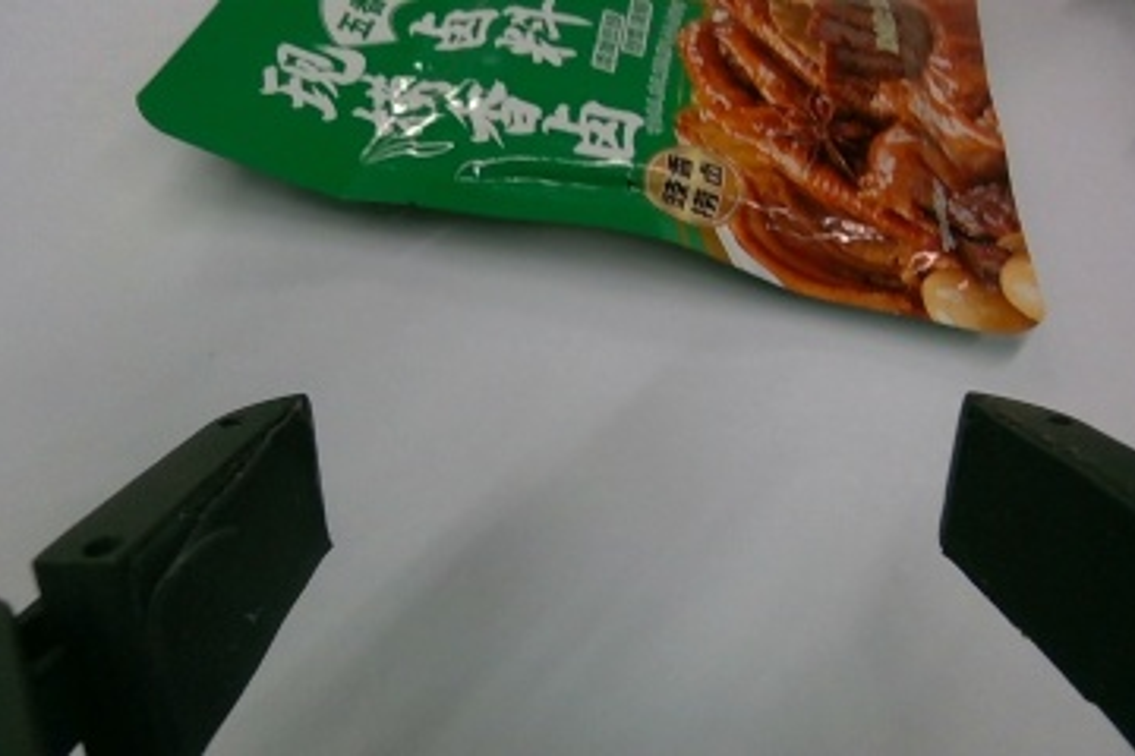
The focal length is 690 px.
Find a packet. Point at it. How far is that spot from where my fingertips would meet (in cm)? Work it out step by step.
Where the fingertips would meet: at (623, 423), depth ~ 11.4 cm
Packet: at (767, 133), depth ~ 18.7 cm
Ahead = object depth - fingertip depth = 18.7 - 11.4 = 7.3 cm
Right of the fingertips ~ 4.6 cm
Down from the fingertips ~ -7.5 cm
Distance = sqrt(ahead**2 + right**2 + down**2) = sqrt(7.3**2 + 4.6**2 + (-7.5)**2) = 11.4 cm
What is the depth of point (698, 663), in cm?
13.4
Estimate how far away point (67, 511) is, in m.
0.14
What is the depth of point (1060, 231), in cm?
20.0
